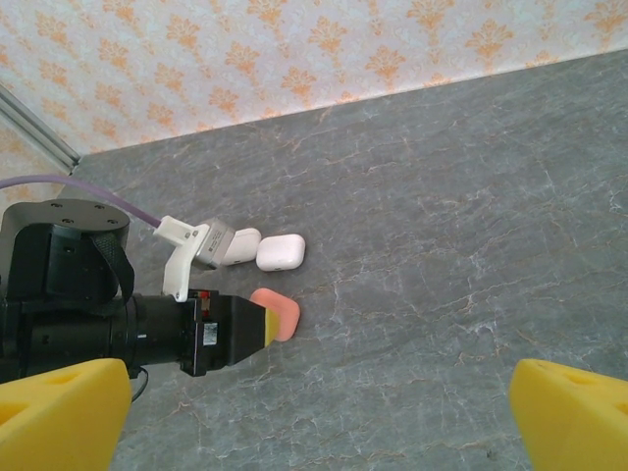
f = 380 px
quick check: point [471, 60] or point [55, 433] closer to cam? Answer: point [55, 433]
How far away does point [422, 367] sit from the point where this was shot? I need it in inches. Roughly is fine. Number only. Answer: 14
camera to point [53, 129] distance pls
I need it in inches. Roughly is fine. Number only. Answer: 31
